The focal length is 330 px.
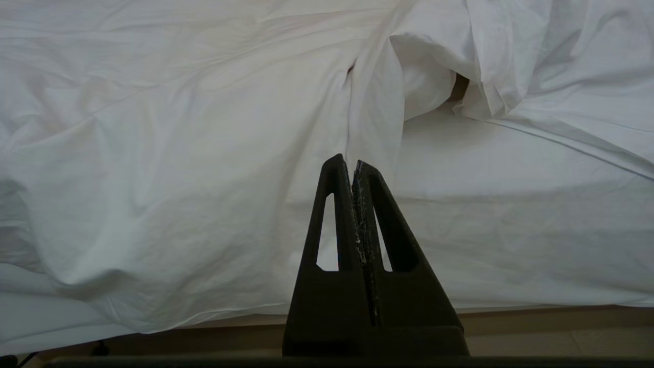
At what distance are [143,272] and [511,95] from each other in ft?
1.106

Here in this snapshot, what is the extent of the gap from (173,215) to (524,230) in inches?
11.42

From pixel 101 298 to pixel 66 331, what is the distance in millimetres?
273

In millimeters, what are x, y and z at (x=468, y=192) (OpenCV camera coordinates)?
(120, 6, 281)

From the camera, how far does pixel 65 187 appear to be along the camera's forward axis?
8.73 inches

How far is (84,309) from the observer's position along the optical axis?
0.422 metres

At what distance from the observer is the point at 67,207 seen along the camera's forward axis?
0.229 metres

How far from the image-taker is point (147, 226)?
0.752 feet

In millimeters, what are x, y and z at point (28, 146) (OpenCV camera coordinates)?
(-210, -27, 228)

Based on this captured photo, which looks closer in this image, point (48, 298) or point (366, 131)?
point (366, 131)

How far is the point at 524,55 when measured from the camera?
0.295 m

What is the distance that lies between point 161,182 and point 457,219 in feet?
0.777

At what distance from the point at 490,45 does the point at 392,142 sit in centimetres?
11.8

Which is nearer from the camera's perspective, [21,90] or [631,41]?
[21,90]

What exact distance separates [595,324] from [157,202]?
0.850 metres

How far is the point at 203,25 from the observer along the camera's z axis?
504mm

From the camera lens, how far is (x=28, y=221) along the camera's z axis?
24.1cm

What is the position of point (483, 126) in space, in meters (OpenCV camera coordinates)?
(0.162, -0.062, 0.342)

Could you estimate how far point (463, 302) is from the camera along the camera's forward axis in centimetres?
33.7

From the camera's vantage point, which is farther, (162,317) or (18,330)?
(18,330)

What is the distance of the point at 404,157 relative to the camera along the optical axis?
318 mm
